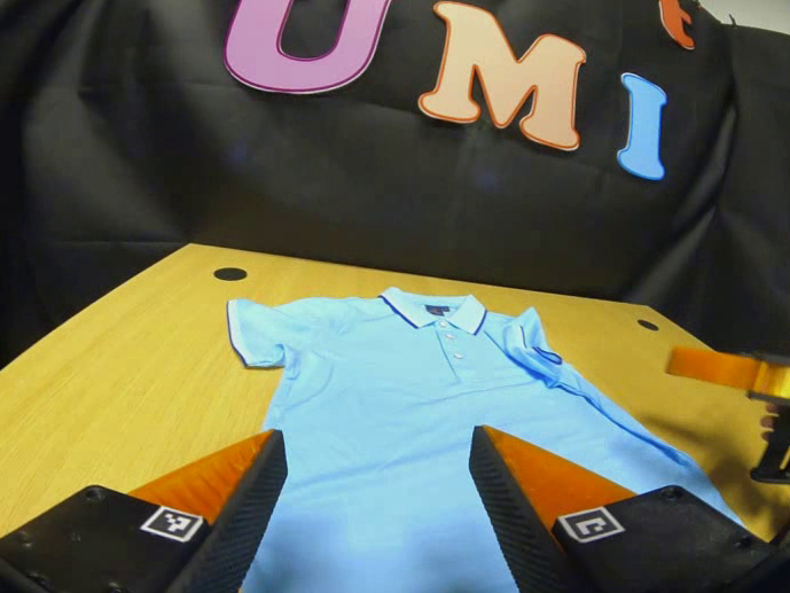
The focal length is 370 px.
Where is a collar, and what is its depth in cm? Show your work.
Position in the image: (407, 303)
Edges: (389, 304), (484, 316)
Apparent span = sqrt((484 - 389)^2 + (316 - 304)^2) = 96 px
Real span: about 13.8 cm
Depth = focal length * real span / apparent span = 370 * 13.8 / 96 = 53.2 cm
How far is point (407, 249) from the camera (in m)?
0.648
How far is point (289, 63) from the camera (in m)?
0.489
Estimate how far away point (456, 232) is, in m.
0.641
